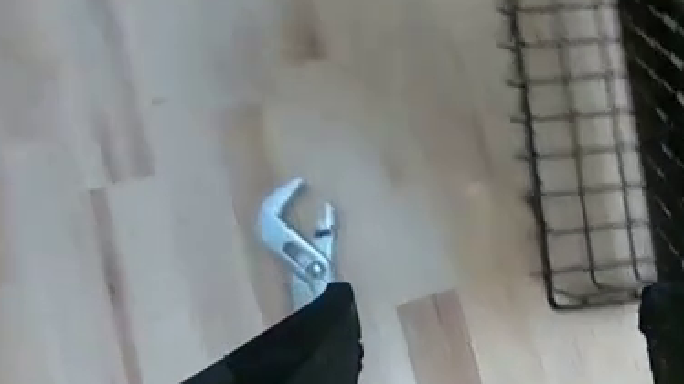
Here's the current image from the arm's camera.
**Question:** What distance is pixel column 176, row 322 from the camera at? Use a full sentence.
**Answer:** Seen from the camera, pixel column 176, row 322 lies at a depth of 40.2cm.

**Question:** how far apart pixel column 300, row 192 and pixel column 661, row 64
Use a full sentence.
**Answer:** Pixel column 300, row 192 and pixel column 661, row 64 sit about 25.3cm from each other.

**Question:** I'm checking: pixel column 467, row 160 further than 50cm from the camera?
**Answer:** Nope.

**Question:** If I drew a straight line from pixel column 176, row 322 to pixel column 41, row 322, how long would it be? Use a full sentence.
**Answer:** A straight line from pixel column 176, row 322 to pixel column 41, row 322 would be 8.1cm long.

**Question:** What's the camera depth reading for pixel column 41, row 322? Use a full sentence.
**Answer:** Along the camera's viewing axis, pixel column 41, row 322 is 40.3cm out.

**Question:** Pixel column 96, row 176 is how far from the camera? Use a full sentence.
**Answer:** The distance between the lens and pixel column 96, row 176 is 41.8cm.

**Question:** Distance of pixel column 300, row 192 from the lens? Use a full sentence.
**Answer:** Pixel column 300, row 192 lies at roughly 41.3cm from the camera.

